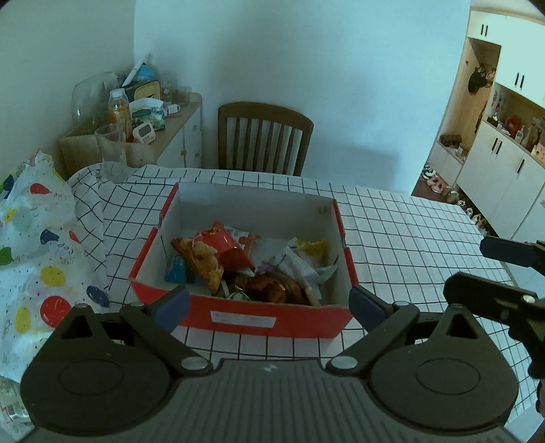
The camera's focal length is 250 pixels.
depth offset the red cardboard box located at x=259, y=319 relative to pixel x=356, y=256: -17.8 cm
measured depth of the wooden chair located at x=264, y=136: 114.3 cm
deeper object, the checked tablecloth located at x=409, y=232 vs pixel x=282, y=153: pixel x=282, y=153
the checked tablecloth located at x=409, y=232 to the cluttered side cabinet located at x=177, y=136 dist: 75.1 cm
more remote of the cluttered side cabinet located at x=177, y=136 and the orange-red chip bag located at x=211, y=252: the cluttered side cabinet
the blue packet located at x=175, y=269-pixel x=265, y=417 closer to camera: pixel x=265, y=417
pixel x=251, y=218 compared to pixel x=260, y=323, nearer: pixel x=260, y=323
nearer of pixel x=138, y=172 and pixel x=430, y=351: pixel x=430, y=351
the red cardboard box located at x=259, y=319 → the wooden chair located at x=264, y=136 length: 100.7 cm
